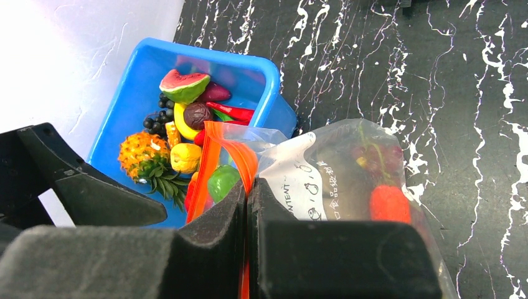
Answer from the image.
What is the distance that the fingertips are from the green vegetable near x=220, y=187? Reply in plain English.
Answer:
approx 45 mm
